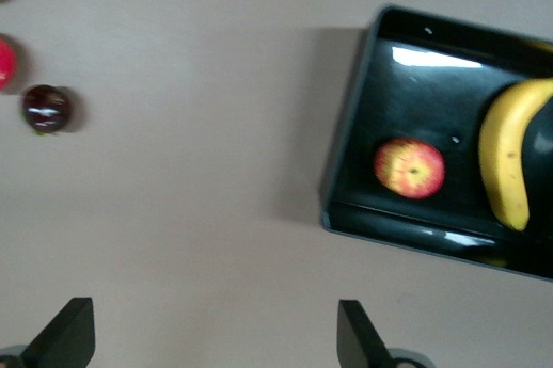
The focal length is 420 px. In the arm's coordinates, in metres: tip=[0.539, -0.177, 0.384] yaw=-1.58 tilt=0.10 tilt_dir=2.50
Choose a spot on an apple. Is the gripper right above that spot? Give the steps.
Apple: pixel (408, 169)
Spot straight below the gripper: (251, 162)
Gap right in the picture ≈ 0.181 m
Gap up in the picture ≈ 0.002 m
Picture right, in the arm's axes = (cos(yaw), sin(yaw)) = (cos(-1.58), sin(-1.58)) = (-0.009, -1.000)
Picture up, in the arm's axes = (-sin(yaw), cos(yaw)) = (1.000, -0.009)
Move = gap right × picture right + gap up × picture up = 0.181 × (-0.009, -1.000) + 0.002 × (1.000, -0.009) = (0.000, -0.181) m
Goal = tip + move = (0.539, -0.177) + (0.000, -0.181) = (0.539, -0.358) m
Distance to move = √(0.000² + (-0.181)²) = 0.181 m
Lined up (within 0.02 m)? 0.181 ≥ 0.02, so no
